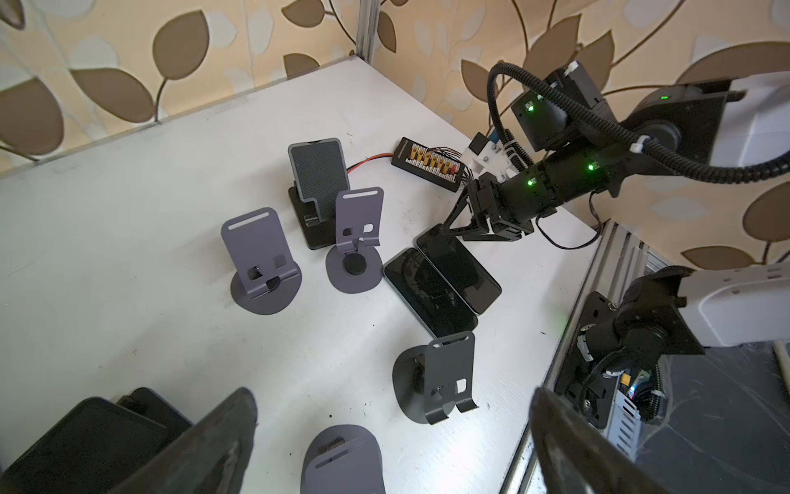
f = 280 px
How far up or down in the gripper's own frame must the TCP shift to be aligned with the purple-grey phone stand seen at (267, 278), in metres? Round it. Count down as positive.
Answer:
+0.09
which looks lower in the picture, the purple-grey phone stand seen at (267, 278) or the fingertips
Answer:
the fingertips
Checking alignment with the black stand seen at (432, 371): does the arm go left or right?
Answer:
right
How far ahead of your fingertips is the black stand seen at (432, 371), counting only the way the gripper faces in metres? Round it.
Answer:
0.13
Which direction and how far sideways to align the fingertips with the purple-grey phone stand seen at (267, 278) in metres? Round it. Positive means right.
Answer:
-0.15
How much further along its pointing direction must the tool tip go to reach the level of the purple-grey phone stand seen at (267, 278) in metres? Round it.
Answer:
0.21
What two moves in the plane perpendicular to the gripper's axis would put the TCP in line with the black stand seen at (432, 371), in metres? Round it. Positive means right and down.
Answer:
+0.04, +0.14
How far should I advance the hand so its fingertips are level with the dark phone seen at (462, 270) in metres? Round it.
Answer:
0.32
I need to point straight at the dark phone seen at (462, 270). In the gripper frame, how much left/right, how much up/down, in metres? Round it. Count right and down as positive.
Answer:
+0.11, +0.14
